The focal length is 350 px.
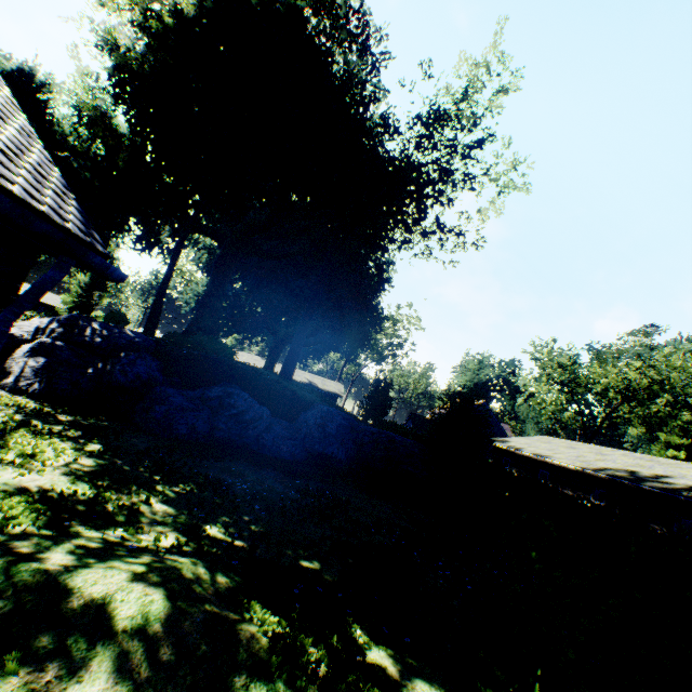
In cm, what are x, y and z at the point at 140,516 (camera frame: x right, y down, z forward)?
(-354, 292, 594)

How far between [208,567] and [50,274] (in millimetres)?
3967

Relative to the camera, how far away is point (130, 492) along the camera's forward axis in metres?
6.66

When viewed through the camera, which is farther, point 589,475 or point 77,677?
point 589,475

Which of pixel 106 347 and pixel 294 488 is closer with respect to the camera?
pixel 294 488

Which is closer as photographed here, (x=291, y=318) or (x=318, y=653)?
(x=318, y=653)

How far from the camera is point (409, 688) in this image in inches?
150

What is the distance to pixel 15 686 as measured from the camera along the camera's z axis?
2451 millimetres

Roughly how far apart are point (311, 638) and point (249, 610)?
2.50ft

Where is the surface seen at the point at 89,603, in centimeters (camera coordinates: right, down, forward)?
(-241, 242, 325)

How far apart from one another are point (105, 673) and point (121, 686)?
0.18 metres

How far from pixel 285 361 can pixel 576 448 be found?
24.5 m

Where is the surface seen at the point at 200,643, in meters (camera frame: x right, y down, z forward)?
(-1.37, 2.80, 3.25)

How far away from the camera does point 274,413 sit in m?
15.9

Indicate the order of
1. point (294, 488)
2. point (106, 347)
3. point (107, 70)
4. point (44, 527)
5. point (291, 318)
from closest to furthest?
point (44, 527), point (294, 488), point (106, 347), point (107, 70), point (291, 318)

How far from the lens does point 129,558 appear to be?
423 cm

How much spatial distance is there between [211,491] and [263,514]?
140cm

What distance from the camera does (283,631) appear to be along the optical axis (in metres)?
3.74

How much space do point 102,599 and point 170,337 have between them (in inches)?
1023

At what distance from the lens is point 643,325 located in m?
72.4

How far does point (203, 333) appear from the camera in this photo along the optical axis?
29.3 m

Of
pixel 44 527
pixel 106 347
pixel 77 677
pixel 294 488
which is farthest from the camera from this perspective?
pixel 106 347

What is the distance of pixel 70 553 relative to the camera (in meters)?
4.04
